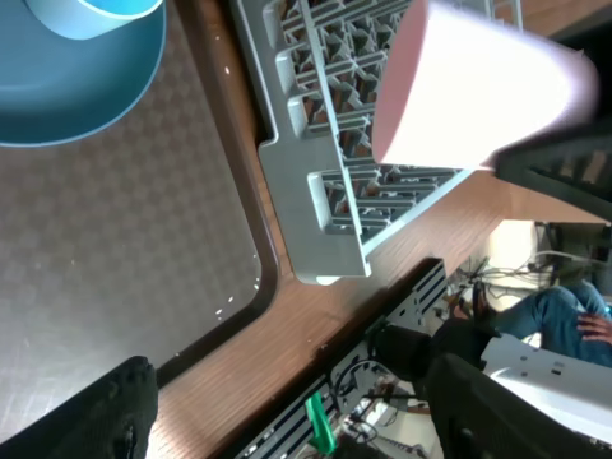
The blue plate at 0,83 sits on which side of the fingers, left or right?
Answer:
Left.
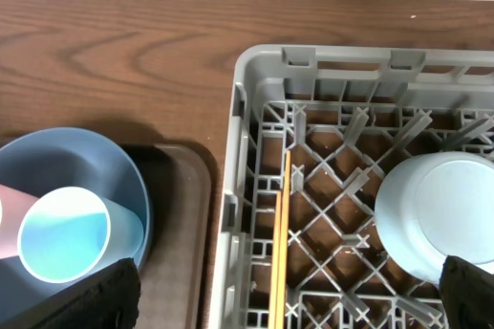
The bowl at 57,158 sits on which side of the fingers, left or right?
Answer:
Left.
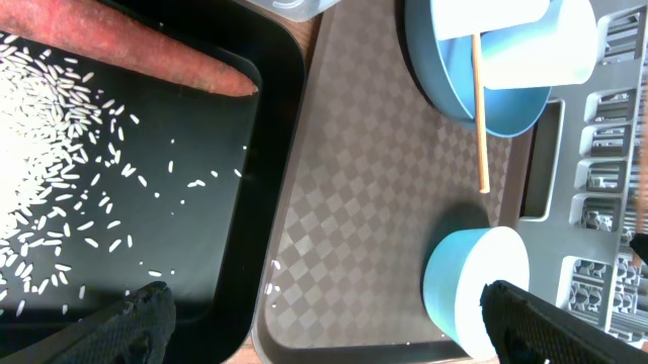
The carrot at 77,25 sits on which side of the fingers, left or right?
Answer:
Left.
